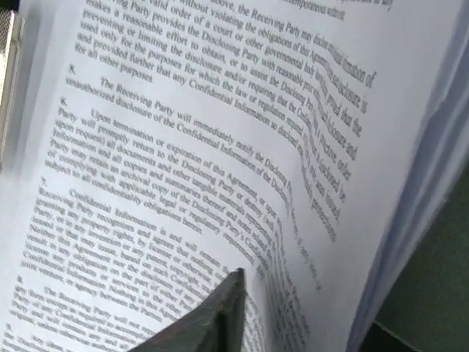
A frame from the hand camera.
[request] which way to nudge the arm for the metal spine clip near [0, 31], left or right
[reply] Left.
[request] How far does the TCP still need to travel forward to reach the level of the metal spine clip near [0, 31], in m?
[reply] Around 0.073 m.
